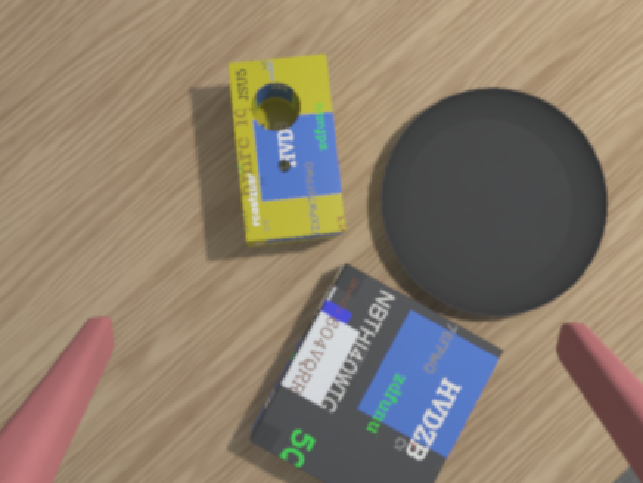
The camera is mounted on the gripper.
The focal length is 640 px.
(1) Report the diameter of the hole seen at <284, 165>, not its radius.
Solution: 0.008m
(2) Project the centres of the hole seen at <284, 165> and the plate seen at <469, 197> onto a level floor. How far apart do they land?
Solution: 0.147m
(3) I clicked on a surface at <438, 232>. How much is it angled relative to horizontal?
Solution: 0°
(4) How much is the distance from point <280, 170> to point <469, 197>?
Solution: 0.140m
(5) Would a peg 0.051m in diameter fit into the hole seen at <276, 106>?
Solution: no
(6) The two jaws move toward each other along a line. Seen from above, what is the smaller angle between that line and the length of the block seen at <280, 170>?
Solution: 83°
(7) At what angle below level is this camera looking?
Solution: 84°
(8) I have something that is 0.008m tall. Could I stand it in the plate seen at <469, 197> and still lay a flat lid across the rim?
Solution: yes
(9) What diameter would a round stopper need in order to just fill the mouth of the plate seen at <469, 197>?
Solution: 0.156m
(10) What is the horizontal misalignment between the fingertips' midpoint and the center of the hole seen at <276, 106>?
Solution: 0.122m
